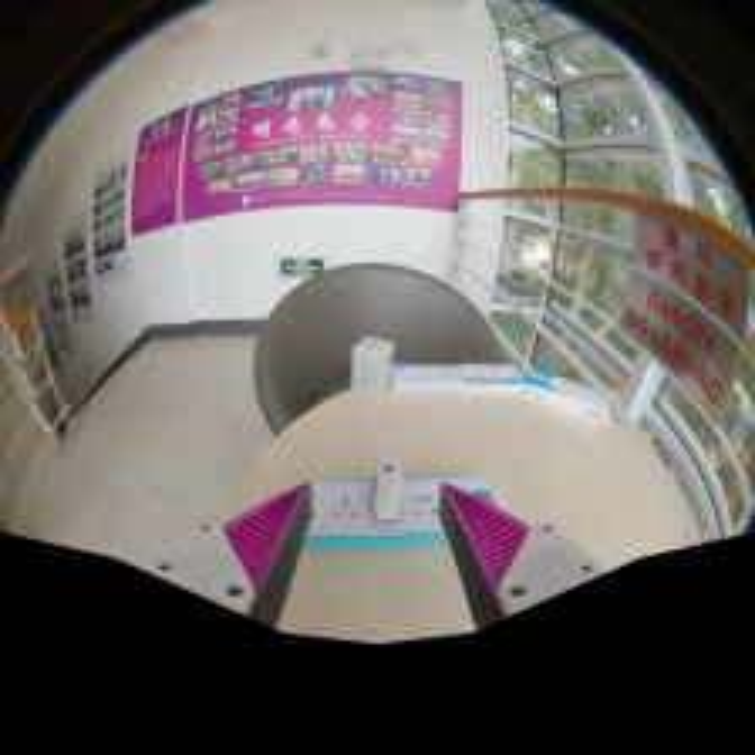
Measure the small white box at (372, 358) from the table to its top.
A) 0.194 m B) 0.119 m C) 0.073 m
C
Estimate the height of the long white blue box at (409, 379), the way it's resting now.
0.021 m
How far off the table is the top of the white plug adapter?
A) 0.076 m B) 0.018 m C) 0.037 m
A
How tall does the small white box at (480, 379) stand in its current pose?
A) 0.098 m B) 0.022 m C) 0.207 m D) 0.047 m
B
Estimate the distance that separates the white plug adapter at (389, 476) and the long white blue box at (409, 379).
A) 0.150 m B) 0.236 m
B
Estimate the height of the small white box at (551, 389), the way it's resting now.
0.024 m
